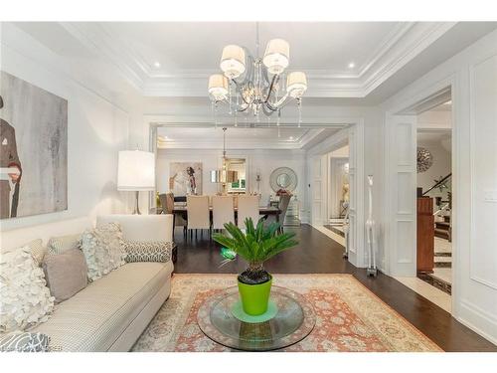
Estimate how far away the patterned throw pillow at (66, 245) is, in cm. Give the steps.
Edge pixels: (46, 246), (81, 241)
Physical size ≈ 27.3 cm
Apparent size = √((81 - 46)² + (246 - 241)²) = 35 px
Focal length ≈ 230 px
Distance = focal length × physical size / apparent size = 230 × 27.3 / 35 = 179.4 cm
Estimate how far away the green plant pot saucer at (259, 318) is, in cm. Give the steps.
Edge pixels: (231, 311), (277, 311)
Physical size ≈ 30.5 cm
Apparent size = 277 - 231 = 46 px
Distance = focal length × physical size / apparent size = 230 × 30.5 / 46 = 152.5 cm
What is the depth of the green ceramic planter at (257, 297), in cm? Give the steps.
Edge pixels: (255, 283), (255, 316)
Physical size ≈ 21.1 cm
Apparent size = 316 - 283 = 33 px
Distance = focal length × physical size / apparent size = 230 × 21.1 / 33 = 147.1 cm
